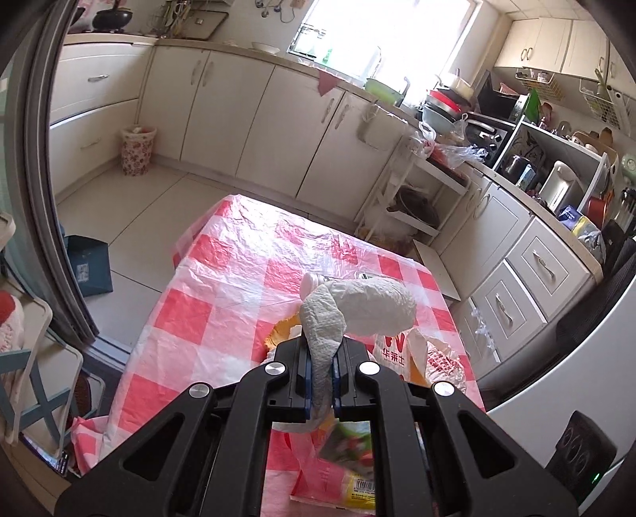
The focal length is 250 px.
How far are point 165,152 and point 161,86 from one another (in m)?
0.41

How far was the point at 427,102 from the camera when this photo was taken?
4.135ft

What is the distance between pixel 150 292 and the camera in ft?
2.17

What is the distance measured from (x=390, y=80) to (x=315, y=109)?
85.5 cm

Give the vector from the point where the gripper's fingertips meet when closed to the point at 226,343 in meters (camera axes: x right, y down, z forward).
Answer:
(-0.094, 0.054, 0.104)

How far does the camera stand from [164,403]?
155 millimetres

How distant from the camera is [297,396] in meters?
0.07

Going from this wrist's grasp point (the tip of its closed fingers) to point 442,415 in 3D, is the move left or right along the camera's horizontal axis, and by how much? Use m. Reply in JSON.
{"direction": "right", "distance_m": 0.035}

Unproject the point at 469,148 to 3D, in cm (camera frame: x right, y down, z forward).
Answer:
(78.3, -56.0, 97.8)

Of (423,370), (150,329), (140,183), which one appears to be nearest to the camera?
(150,329)

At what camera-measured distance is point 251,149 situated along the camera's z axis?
1181mm

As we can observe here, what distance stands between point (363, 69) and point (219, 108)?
41.86 inches

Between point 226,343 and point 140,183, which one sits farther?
point 140,183

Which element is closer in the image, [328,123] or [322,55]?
[328,123]

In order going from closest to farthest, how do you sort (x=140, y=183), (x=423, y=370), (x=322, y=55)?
(x=423, y=370) → (x=140, y=183) → (x=322, y=55)

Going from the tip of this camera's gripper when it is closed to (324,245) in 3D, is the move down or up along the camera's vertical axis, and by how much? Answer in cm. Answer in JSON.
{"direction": "up", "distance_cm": 5.7}

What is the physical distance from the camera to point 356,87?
0.97m

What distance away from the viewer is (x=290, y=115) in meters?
1.07

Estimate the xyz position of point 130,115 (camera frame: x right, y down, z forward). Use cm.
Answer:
(-104.2, -79.9, 89.0)

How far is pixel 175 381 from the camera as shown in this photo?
17.6cm

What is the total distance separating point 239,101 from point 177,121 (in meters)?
0.38

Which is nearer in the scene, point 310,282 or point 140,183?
point 310,282

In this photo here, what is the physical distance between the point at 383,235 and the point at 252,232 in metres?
0.98

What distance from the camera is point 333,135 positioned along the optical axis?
3.695 ft

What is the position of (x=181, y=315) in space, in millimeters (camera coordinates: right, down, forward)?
(-146, 61, 231)

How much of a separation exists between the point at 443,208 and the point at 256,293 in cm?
122.7

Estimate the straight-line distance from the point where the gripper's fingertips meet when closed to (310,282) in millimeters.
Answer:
169
